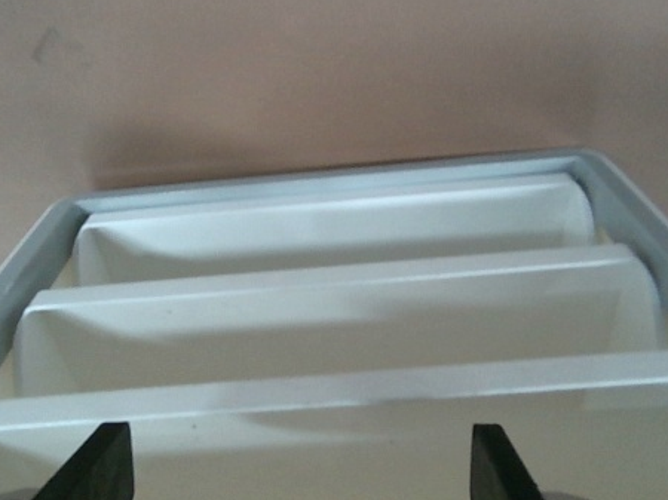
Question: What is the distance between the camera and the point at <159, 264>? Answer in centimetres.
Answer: I'd estimate 30.0 centimetres.

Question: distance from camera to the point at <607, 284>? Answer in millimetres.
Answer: Estimated at 231 millimetres.

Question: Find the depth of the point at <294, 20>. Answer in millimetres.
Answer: 257 millimetres or so.

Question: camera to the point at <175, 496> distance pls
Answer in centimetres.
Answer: About 19.7 centimetres from the camera.

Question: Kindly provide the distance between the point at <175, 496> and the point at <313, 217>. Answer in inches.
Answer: Around 5.6 inches, point to point.

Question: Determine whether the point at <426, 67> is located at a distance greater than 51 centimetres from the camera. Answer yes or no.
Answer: no

